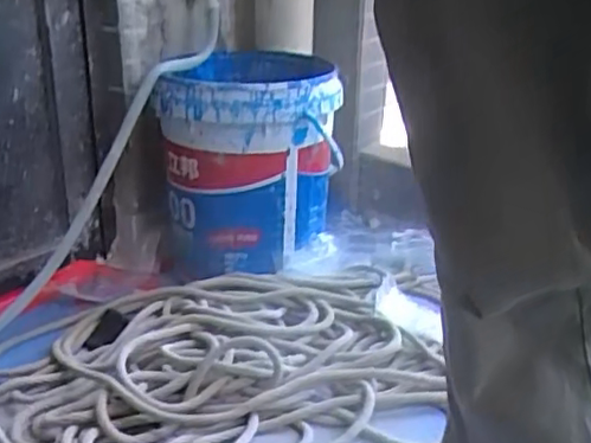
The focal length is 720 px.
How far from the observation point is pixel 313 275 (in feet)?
3.742

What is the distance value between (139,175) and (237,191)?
0.195 metres

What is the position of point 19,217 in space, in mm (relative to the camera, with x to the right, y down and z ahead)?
(-448, -7, 1160)

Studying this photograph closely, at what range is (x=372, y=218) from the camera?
141.7 centimetres

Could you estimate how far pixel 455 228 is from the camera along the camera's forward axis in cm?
44.6

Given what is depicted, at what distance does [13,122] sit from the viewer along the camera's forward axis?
1104 mm

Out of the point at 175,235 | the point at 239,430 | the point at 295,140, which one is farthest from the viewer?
the point at 175,235

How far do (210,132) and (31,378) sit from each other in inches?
16.27

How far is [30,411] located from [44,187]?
41.1 cm

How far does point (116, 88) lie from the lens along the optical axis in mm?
1135

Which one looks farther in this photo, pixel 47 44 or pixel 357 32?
pixel 357 32

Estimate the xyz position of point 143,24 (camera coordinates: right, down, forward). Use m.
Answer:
(-0.234, -0.305, 1.110)

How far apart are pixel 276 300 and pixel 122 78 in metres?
0.425

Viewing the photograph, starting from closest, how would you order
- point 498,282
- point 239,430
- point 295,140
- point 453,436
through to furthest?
point 498,282
point 453,436
point 239,430
point 295,140

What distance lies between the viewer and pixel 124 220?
49.09 inches

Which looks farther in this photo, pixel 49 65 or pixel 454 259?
pixel 49 65

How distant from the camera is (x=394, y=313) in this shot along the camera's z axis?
3.426ft

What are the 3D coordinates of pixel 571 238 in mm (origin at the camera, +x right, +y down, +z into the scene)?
(147, 9, 393)

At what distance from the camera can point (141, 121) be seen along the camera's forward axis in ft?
3.585

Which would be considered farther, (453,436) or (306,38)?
(306,38)

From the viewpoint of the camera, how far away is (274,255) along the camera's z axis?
110.9 cm

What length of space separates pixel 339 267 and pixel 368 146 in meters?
0.279

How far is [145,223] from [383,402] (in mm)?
544
